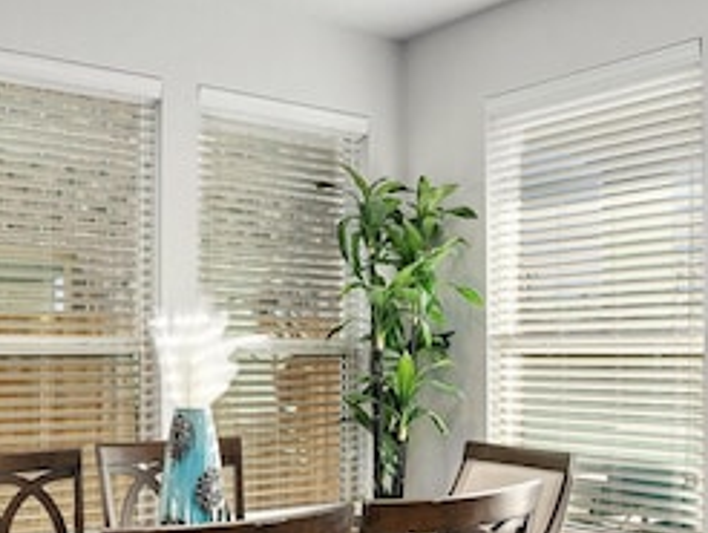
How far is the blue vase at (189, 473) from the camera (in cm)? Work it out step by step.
Endpoints: (193, 407), (193, 524)
True size ≈ 28.8 cm
Size in the image = 524 − 407 = 117 px
Focal length ≈ 1020 px
Distance = focal length × true size ÷ size in the image = 1020 × 28.8 ÷ 117 = 251.1 cm
